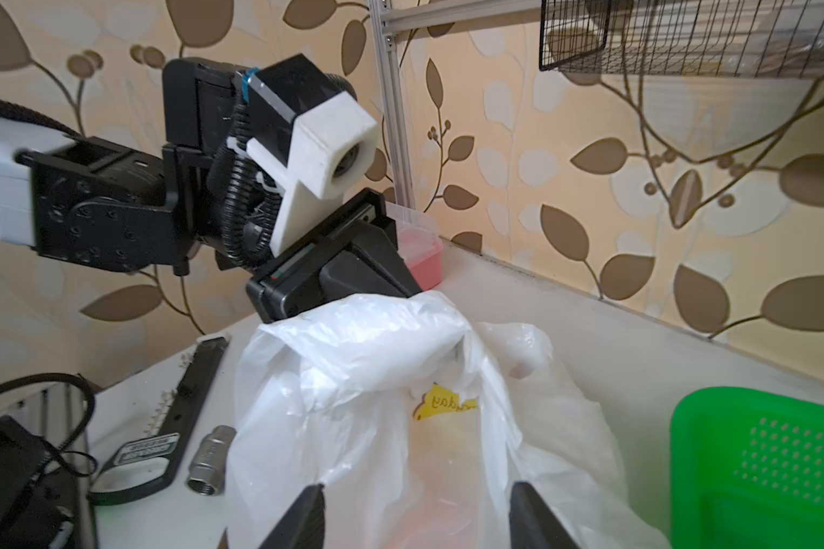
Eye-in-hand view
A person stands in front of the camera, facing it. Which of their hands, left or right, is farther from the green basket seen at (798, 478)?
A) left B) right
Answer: B
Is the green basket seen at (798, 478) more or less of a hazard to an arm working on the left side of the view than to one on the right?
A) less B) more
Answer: A
